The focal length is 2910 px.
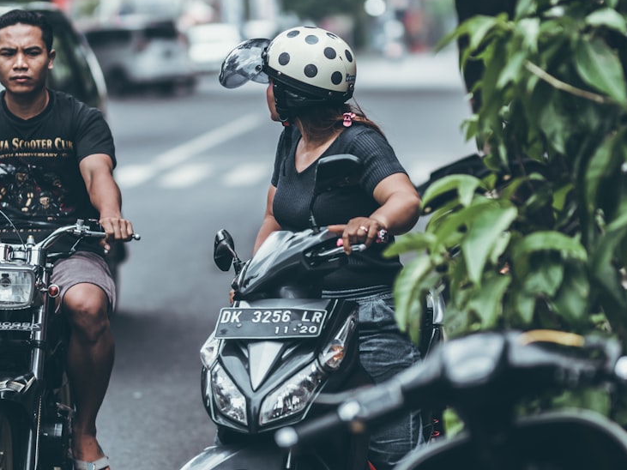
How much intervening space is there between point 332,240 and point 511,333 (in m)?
2.32

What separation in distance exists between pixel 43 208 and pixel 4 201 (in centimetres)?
14

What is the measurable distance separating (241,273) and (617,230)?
183 cm

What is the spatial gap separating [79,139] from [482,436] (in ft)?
16.3

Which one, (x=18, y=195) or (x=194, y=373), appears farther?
(x=194, y=373)

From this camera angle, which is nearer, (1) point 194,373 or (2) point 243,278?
(2) point 243,278

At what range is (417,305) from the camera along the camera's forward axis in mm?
6980

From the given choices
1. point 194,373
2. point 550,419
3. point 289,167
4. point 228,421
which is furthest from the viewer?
point 194,373

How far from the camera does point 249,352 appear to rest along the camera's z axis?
307 inches

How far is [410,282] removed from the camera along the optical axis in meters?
6.87

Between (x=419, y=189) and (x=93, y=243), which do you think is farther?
(x=419, y=189)

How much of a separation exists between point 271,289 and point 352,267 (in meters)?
0.72

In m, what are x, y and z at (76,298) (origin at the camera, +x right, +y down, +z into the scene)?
(-0.77, 0.21, 9.48)

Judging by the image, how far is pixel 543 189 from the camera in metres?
7.26

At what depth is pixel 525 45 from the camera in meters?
6.47

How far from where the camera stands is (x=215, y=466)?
7.69 meters

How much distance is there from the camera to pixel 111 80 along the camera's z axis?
76.5 metres

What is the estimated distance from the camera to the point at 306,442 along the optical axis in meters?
5.79

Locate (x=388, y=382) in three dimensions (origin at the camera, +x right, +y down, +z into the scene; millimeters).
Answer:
(152, 297, 5843)

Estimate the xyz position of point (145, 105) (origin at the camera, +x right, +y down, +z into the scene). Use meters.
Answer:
(-4.03, -3.09, 69.61)

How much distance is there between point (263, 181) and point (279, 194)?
2758 centimetres

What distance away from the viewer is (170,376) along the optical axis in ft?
52.0

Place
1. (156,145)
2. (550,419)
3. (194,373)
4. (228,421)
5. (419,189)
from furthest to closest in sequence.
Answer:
(156,145) → (194,373) → (419,189) → (228,421) → (550,419)
